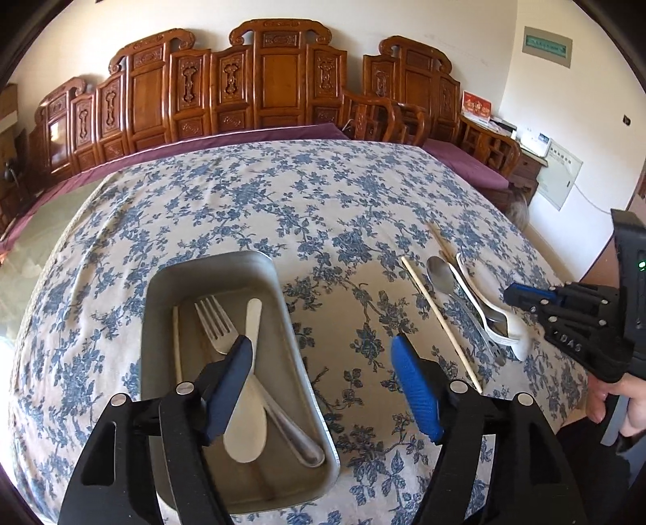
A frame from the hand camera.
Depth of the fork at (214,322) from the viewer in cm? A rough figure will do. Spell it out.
Twenty-three centimetres.
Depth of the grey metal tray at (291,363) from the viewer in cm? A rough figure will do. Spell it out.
Twenty-one centimetres.
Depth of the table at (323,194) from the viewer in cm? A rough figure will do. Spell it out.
Forty-two centimetres.
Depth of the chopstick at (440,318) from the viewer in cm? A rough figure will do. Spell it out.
Twenty-five centimetres.
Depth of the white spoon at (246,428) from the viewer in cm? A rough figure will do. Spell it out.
Sixteen centimetres.
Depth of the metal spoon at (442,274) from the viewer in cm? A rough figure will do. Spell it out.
Twenty-nine centimetres.
